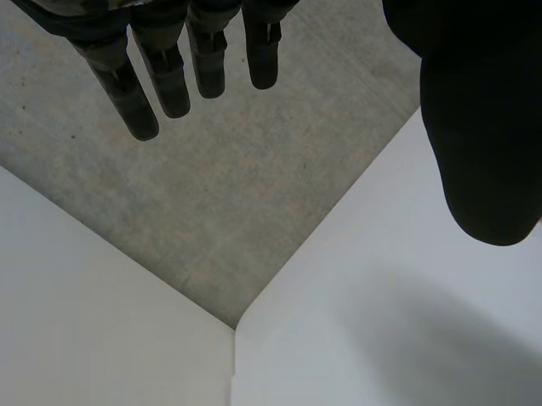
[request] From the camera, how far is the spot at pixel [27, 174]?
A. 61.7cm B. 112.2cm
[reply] A
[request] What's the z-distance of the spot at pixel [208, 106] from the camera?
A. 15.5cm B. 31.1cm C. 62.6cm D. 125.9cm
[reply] C
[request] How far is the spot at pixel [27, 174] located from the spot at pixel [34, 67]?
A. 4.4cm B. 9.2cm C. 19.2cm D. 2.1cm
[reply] C
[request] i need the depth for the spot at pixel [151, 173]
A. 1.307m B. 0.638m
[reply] B
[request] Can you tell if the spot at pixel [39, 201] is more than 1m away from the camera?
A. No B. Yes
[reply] A
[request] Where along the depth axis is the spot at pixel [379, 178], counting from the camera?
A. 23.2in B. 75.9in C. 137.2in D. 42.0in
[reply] A
